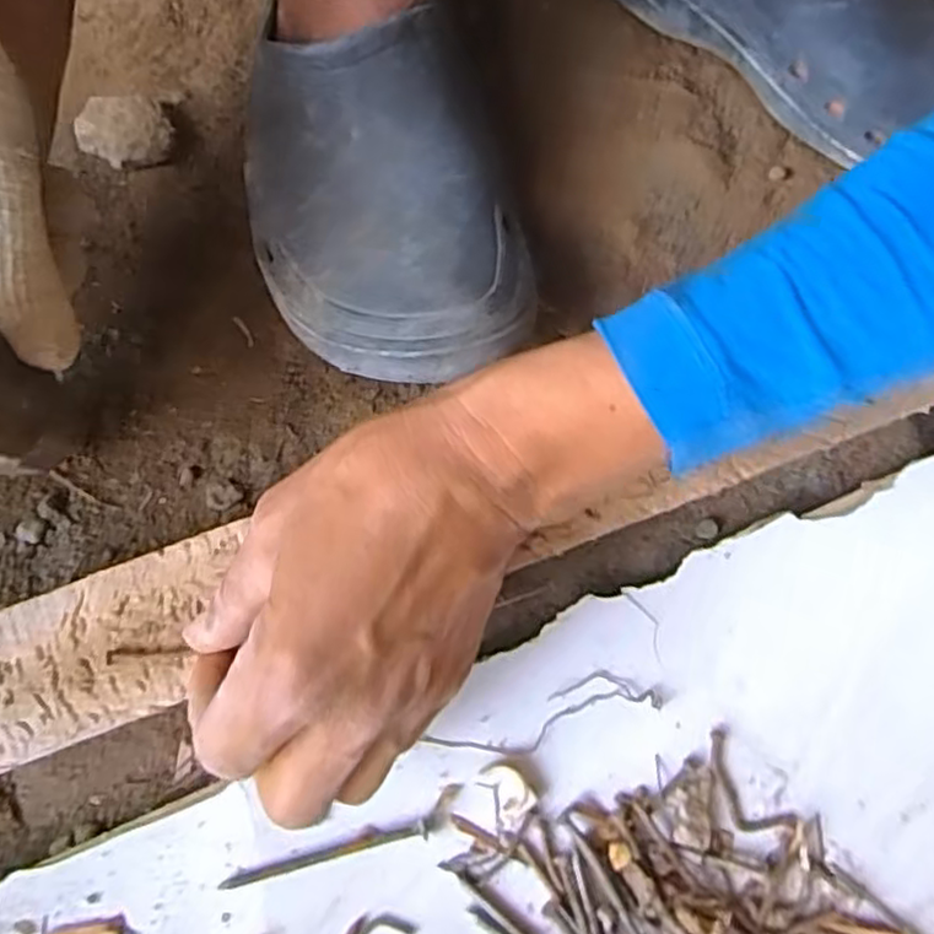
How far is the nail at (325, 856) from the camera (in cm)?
28.8
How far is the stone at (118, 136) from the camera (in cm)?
39.4
